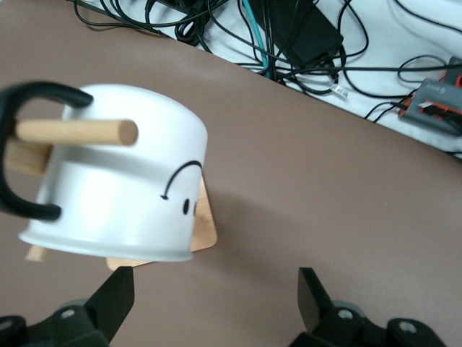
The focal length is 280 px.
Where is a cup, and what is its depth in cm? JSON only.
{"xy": [112, 202], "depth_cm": 13.0}
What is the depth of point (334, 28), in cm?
45.7
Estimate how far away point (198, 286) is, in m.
0.397
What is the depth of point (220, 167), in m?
0.433
